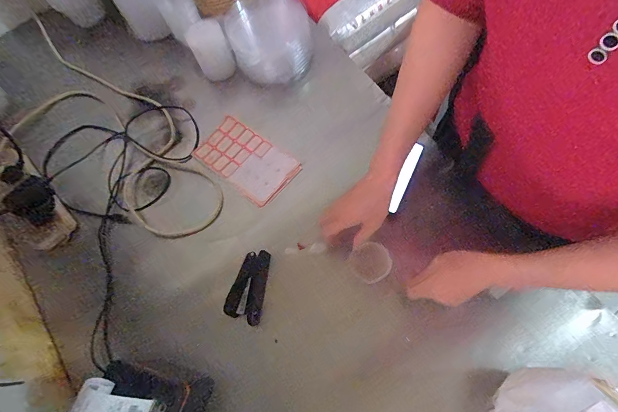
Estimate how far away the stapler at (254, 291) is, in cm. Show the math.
Edges: (264, 250), (248, 324)
Actual size: about 13.4 cm
Size in the image = sqrt((264 - 248)^2 + (324 - 250)^2) = 76 px
Focal length: about 330 px
Distance from the camera = focal length * actual size / size in the image = 330 * 13.4 / 76 = 58.2 cm
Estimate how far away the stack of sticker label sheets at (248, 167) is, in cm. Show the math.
Edges: (212, 132), (283, 188)
Actual size: about 18.7 cm
Size in the image = sqrt((283 - 212)^2 + (188 - 132)^2) = 90 px
Distance from the camera = focal length * actual size / size in the image = 330 * 18.7 / 90 = 68.6 cm
